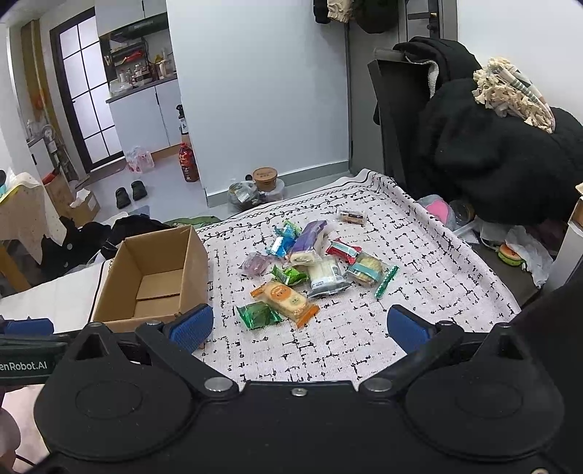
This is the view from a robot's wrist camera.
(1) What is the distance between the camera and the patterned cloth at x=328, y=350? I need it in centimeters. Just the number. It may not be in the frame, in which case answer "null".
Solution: 33.5
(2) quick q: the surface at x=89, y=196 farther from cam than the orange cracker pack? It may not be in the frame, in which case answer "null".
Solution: yes
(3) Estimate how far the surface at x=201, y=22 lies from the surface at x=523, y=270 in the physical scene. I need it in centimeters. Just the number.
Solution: 151.7
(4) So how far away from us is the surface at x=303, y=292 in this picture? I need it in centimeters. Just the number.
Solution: 42.9
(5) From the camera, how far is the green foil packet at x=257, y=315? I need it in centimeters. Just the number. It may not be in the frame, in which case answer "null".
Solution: 36.9
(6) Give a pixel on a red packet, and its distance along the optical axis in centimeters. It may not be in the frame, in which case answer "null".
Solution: x=342, y=251, 45.3 centimetres
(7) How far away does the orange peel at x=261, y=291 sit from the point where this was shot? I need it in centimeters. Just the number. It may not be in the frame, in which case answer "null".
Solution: null
